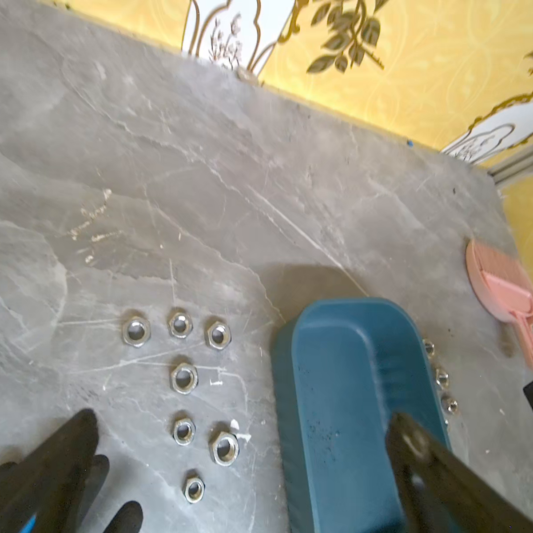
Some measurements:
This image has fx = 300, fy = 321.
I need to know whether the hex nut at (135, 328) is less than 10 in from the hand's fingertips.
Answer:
yes
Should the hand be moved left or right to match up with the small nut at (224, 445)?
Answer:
left
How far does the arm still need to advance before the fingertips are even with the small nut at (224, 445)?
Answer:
4.3 in
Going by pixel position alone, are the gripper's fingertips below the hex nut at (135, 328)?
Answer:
yes
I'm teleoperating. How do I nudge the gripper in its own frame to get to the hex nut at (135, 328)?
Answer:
left 3.7 in, down 3.6 in, forward 6.2 in
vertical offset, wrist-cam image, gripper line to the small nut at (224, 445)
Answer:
down 7.1 in
